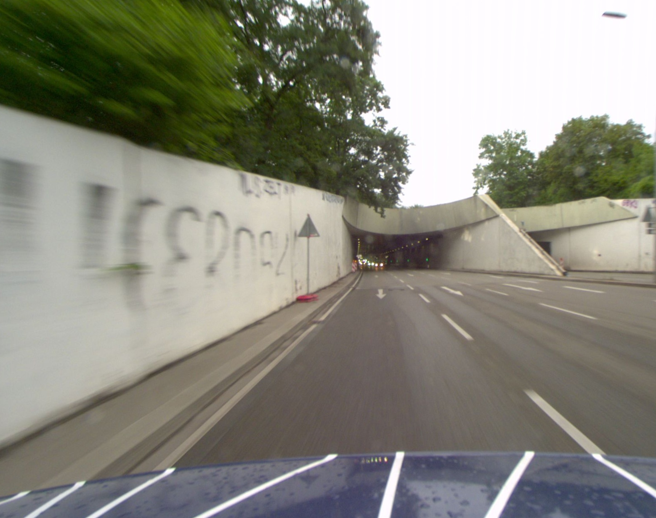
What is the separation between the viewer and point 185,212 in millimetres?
6245

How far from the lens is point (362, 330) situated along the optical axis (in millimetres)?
9016

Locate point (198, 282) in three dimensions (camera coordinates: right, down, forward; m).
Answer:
(-1.97, 0.38, 6.64)

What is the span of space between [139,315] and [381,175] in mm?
38540

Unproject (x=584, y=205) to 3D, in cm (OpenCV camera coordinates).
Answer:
(2791, -590, 3726)

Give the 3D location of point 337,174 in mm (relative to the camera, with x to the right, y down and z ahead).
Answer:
(1431, -9611, 44189)

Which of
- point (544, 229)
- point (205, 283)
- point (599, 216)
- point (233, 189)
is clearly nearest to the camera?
point (205, 283)

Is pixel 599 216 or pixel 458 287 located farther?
pixel 599 216

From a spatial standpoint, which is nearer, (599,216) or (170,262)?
(170,262)

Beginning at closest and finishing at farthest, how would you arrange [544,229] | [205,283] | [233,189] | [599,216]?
[205,283], [233,189], [599,216], [544,229]

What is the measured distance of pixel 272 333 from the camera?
8494mm

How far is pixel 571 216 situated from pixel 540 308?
36692 mm

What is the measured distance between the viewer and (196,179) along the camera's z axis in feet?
21.6

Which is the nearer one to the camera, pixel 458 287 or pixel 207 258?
pixel 207 258

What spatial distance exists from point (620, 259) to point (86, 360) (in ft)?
135

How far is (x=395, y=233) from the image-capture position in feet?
173

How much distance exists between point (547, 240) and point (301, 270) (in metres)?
44.1

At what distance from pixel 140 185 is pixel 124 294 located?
4.40ft

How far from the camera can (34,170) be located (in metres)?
3.85

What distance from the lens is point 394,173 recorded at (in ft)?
114

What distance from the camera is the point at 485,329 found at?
8118 mm

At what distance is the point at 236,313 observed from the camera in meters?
8.06

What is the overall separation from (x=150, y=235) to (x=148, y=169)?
834 millimetres
